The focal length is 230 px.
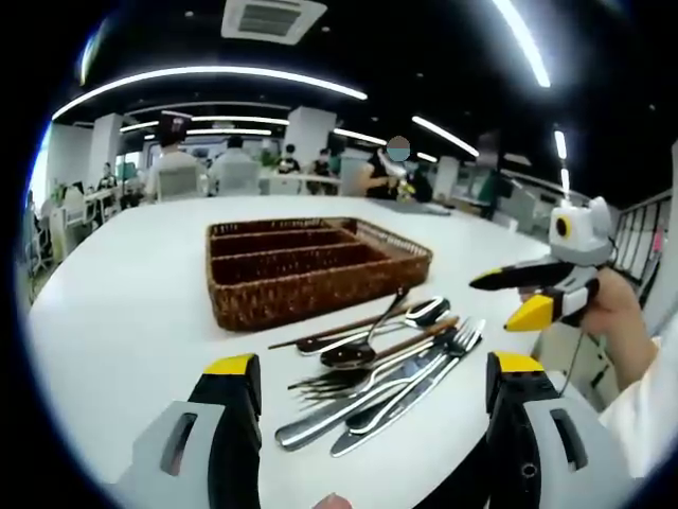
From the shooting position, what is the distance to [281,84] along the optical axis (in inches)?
111.98

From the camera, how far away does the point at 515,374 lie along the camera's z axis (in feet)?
0.24

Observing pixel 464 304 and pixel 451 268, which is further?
pixel 451 268

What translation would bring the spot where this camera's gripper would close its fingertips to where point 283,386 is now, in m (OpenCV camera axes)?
(-0.062, 0.050, 0.029)

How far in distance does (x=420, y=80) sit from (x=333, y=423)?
380.5cm

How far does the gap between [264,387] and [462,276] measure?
0.40 meters

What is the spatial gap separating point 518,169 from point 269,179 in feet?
14.71

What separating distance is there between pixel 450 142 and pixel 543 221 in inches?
95.05

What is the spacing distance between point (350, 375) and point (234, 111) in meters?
5.02

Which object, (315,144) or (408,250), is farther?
(315,144)

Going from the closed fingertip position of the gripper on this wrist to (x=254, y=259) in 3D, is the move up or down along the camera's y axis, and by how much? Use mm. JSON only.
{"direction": "up", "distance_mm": 53}

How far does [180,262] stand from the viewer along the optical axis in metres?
0.29

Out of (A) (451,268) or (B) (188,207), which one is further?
(B) (188,207)

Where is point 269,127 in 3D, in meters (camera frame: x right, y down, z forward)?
(-1.897, -2.695, 3.666)

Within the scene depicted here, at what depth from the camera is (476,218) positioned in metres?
1.49

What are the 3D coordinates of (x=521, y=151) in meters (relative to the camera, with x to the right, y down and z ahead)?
(3.130, -2.179, 3.228)

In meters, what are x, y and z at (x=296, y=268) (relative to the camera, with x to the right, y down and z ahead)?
(-0.097, 0.011, 0.313)

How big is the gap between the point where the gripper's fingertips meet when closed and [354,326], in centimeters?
12.2

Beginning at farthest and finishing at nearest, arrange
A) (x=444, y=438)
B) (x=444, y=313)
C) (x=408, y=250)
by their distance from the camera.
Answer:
(x=408, y=250) → (x=444, y=313) → (x=444, y=438)

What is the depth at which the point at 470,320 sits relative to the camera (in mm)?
280

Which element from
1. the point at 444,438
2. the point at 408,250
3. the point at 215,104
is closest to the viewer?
the point at 444,438

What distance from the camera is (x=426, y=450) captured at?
0.11m

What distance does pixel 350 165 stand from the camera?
1.83 meters

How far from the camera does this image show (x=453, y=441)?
0.390 feet

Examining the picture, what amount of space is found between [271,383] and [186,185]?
7.542 feet

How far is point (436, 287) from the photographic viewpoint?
1.196ft

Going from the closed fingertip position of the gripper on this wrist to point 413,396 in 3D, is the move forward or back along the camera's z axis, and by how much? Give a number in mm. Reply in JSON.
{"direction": "forward", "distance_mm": 38}
